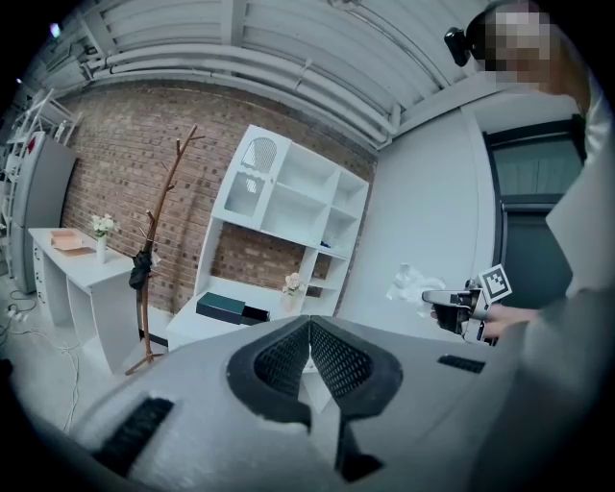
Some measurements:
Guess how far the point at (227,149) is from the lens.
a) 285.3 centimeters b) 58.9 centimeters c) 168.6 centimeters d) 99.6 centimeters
d)
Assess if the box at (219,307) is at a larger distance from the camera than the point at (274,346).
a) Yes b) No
a)
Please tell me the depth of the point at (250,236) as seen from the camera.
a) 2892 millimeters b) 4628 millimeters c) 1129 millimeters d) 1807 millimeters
c)
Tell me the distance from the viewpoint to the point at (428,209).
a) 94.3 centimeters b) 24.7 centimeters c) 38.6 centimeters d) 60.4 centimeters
a)
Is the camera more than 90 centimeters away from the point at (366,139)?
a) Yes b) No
a)
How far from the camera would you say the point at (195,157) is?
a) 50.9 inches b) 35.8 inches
b)
